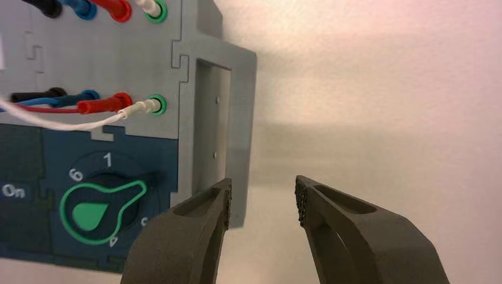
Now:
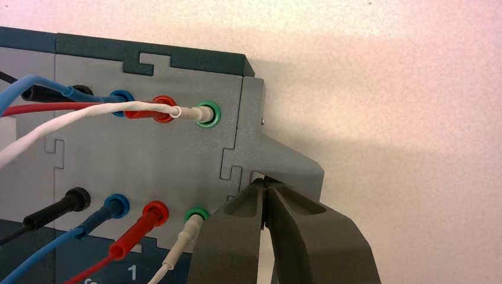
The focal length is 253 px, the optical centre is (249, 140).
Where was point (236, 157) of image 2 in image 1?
[183, 47]
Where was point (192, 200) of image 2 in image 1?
[150, 88]
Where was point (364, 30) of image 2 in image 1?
out of view
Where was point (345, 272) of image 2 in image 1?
on the gripper
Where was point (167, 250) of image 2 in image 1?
[133, 137]
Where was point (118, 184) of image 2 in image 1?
[90, 82]
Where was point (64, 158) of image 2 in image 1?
[43, 63]
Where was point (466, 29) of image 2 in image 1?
out of view
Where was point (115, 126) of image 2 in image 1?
[83, 30]
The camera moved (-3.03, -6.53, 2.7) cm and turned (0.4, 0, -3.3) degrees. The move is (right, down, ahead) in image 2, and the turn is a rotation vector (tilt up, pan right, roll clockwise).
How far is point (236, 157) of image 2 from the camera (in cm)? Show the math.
Match in image 1: (183, 47)
Lens distortion: small
Corrected for the turn = (183, 47) rotated by (-0.4, 0, 3.3) degrees = (189, 45)
Shift in y = 45 - 157 = -112 px
Pixels from centre = 45 - 140 = -95 px
Depth = (focal length × move down - pixels from centre × move ahead) / shift = (253 × (-6.53) - (-95) × 2.7) / (-112) = (-1652.09 - (-256.5)) / (-112) = -1395.59 / (-112) = 12.5 cm
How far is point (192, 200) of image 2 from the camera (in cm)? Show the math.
Match in image 1: (150, 88)
Lens distortion: small
Corrected for the turn = (150, 88) rotated by (-0.4, 0, 3.3) degrees = (153, 84)
Shift in y = 84 - 200 = -116 px
Pixels from centre = 84 - 140 = -56 px
Depth = (focal length × move down - pixels from centre × move ahead) / shift = (253 × (-6.53) - (-56) × 2.7) / (-116) = (-1652.09 - (-151.2)) / (-116) = -1500.89 / (-116) = 12.9 cm
